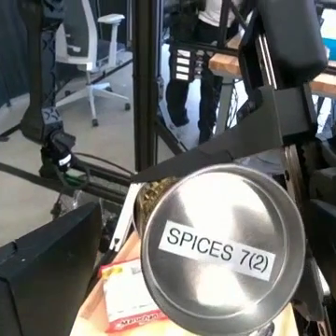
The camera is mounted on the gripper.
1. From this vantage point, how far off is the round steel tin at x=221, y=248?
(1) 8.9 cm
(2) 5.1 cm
1
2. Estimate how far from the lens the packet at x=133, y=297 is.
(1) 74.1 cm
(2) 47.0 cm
2
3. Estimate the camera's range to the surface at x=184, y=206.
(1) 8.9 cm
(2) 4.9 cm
1
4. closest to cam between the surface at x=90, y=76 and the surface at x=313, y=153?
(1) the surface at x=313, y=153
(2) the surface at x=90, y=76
1
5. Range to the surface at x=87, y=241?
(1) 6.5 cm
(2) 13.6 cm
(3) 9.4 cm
3
